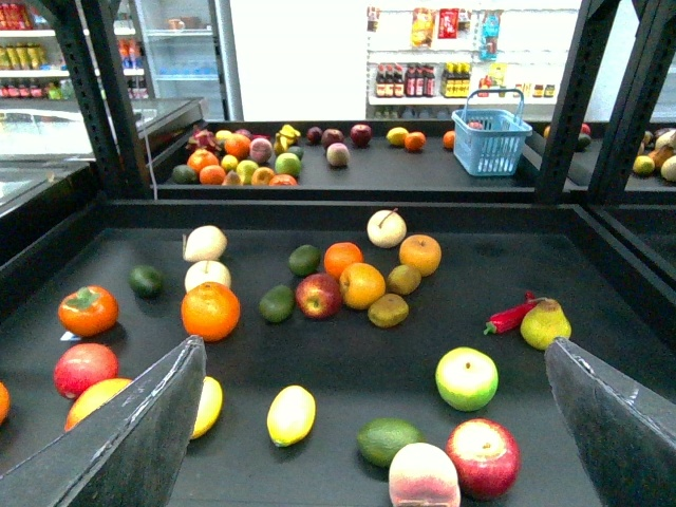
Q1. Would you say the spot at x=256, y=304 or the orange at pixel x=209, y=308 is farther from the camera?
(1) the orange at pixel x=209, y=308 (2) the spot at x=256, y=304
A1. 2

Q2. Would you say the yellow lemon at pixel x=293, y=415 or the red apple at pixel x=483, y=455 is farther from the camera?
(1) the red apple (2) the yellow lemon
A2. 2

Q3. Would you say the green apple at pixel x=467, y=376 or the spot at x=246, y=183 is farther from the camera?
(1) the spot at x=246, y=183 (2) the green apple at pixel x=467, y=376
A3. 1

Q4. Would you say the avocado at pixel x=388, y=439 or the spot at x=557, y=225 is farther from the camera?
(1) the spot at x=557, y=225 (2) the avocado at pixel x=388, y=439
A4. 1

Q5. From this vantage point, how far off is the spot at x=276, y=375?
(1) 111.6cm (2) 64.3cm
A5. 2

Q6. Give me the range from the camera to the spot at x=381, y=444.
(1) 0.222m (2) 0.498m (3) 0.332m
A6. 2

